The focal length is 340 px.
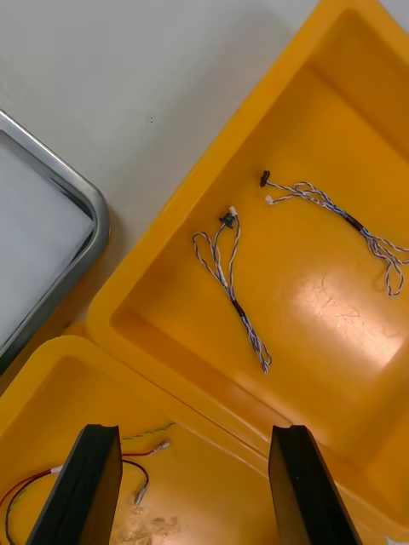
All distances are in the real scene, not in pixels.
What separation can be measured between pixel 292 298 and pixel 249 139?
15.0 cm

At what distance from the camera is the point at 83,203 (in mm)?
264

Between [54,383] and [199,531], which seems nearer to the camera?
[54,383]

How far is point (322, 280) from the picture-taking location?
1.027ft

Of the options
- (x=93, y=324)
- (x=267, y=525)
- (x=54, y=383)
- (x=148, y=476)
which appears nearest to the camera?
(x=93, y=324)

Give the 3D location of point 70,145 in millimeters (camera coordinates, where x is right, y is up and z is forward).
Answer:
(-104, 104, 274)

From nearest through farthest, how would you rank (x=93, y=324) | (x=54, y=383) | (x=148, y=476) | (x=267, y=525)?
(x=93, y=324) < (x=54, y=383) < (x=148, y=476) < (x=267, y=525)

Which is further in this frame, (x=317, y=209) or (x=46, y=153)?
(x=317, y=209)

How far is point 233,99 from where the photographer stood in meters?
0.287

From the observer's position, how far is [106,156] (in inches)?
10.97

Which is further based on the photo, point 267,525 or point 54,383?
point 267,525

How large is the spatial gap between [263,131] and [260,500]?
35.0cm

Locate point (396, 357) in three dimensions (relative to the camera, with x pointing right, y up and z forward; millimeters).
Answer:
(200, -85, 334)

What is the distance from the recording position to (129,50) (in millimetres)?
272

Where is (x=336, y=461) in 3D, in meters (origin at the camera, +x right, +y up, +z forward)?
(0.133, -0.181, 0.318)

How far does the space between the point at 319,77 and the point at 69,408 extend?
36.3 cm

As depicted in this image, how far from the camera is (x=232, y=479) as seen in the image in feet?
1.060

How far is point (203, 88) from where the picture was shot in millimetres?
283

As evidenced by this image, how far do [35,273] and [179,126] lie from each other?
17.1cm

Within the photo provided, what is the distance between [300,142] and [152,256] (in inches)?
6.83

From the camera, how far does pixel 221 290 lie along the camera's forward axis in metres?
0.301

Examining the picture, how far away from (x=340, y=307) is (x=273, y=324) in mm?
68

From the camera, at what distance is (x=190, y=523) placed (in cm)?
32.1
